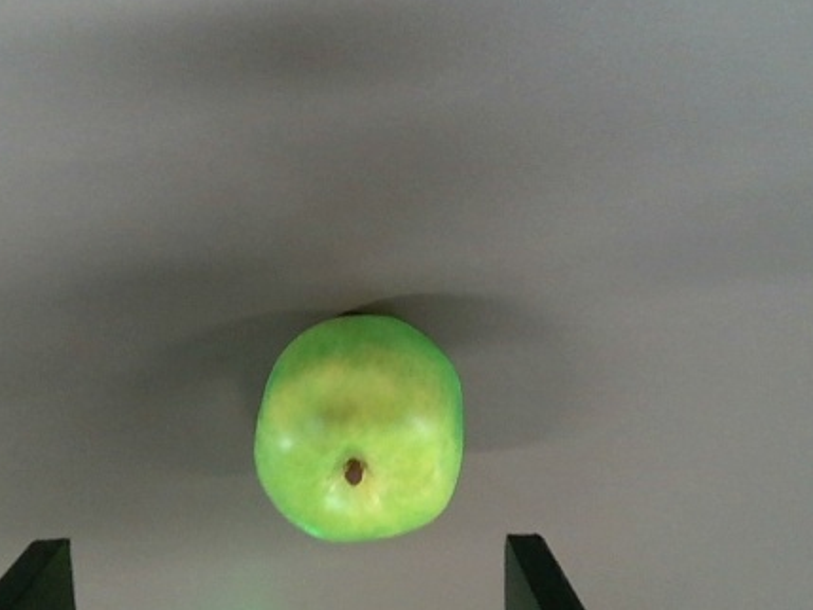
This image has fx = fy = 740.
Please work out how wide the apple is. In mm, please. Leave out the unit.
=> 75
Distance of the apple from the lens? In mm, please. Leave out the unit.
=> 251
